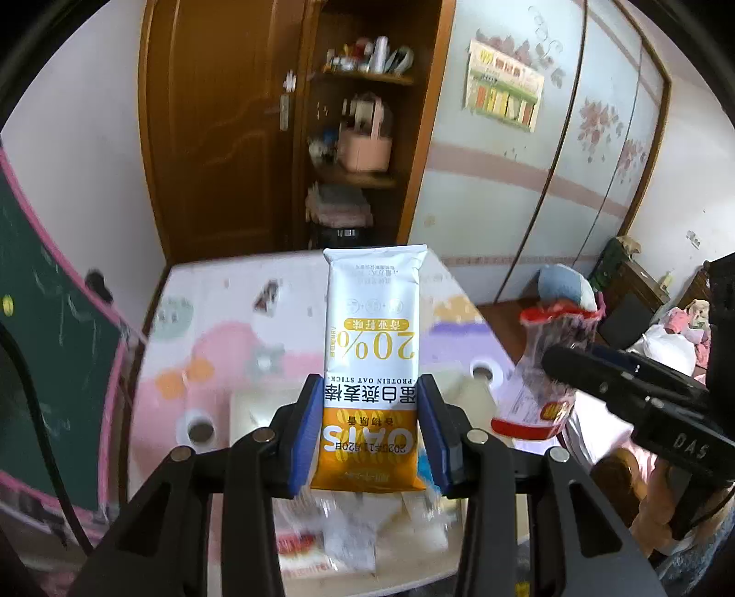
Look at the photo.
Q1. Which is closest to the camera between the cream container located at column 257, row 413 and the spot at column 181, row 158?
A1. the cream container located at column 257, row 413

Q2. Which is closest to the camera between the spot at column 213, row 129 and the spot at column 377, row 442?
A2. the spot at column 377, row 442

Q3. Which is closest to the camera between the spot at column 163, row 280 and the spot at column 147, row 428?
A3. the spot at column 147, row 428

Q4. Which is closest to the camera between the spot at column 572, row 253 and the spot at column 367, row 500?
A4. the spot at column 367, row 500

Q5. Estimate how far the cream container located at column 257, row 413 lies from the spot at column 147, row 428 in the physical scene. (Unit: centimeters)
A5. 19.1 cm

